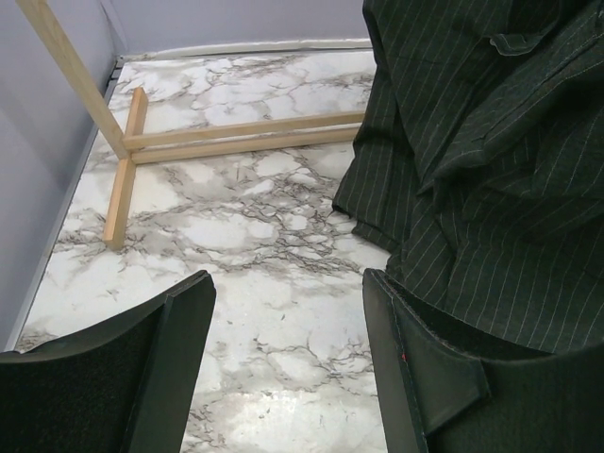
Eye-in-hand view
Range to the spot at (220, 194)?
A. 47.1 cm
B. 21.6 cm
A
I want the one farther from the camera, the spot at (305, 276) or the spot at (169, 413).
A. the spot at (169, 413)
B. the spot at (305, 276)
B
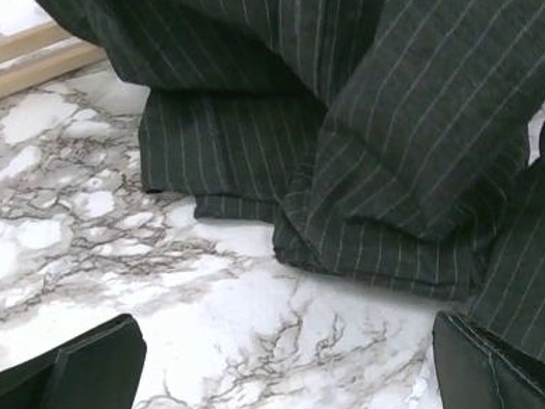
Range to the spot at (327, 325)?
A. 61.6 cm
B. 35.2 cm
B
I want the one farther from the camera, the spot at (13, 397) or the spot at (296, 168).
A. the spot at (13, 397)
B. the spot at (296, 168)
B
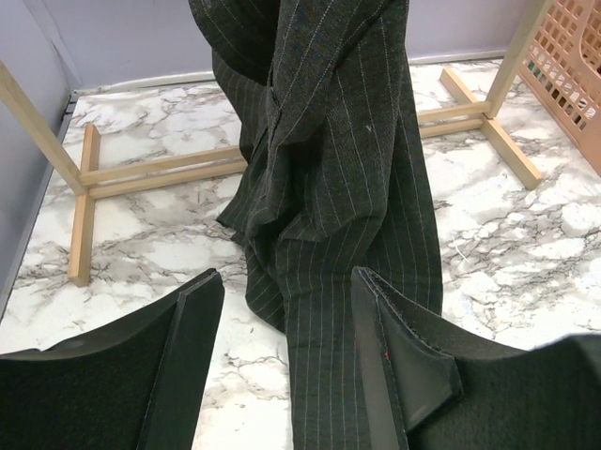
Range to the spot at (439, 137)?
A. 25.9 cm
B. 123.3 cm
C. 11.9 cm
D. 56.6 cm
D
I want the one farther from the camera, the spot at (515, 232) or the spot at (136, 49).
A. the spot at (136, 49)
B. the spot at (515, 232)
A
